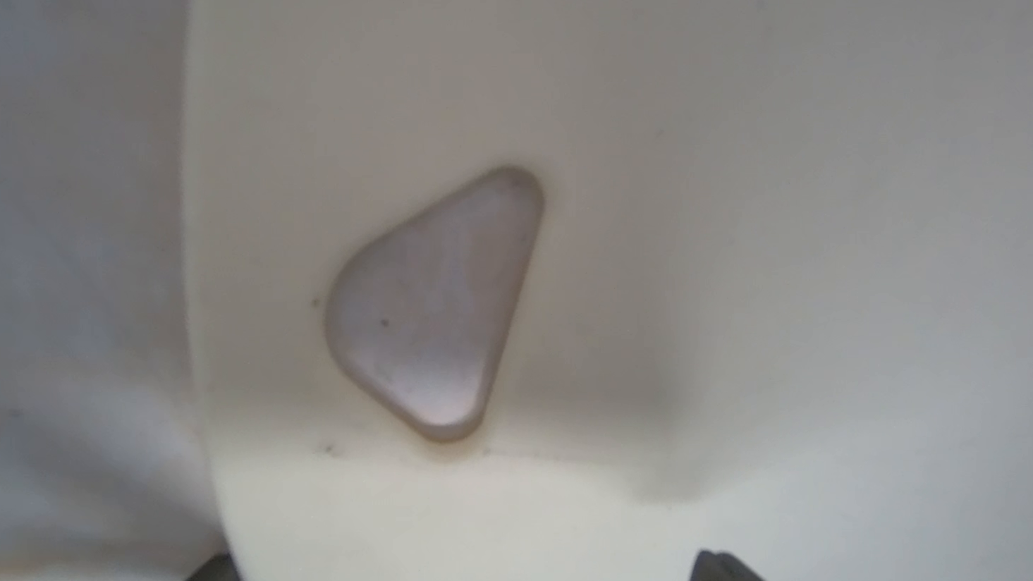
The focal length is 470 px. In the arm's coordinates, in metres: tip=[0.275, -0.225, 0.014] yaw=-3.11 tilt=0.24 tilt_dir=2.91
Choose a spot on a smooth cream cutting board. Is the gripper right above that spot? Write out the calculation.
Smooth cream cutting board: pixel (786, 60)
Going straight down, the gripper lands at: (448, 546)
Error right in the image ≈ 0.048 m
Error up in the image ≈ 0.084 m
Image right, in the arm's axes = (cos(yaw), sin(yaw)) = (cos(-3.11), sin(-3.11)) = (-1.000, -0.032)
Image up, in the arm's axes = (-sin(yaw), cos(yaw)) = (0.032, -1.000)
Move = error right × image right + error up × image up = 0.048 × (-1.000, -0.032) + 0.084 × (0.032, -1.000) = (-0.045, -0.086) m
Target = tip + move = (0.275, -0.225) + (-0.045, -0.086) = (0.230, -0.311) m
Length of the move = √((-0.045)² + (-0.086)²) = 0.097 m
Lined up (within 0.02 m)? 0.097 ≥ 0.02, so no
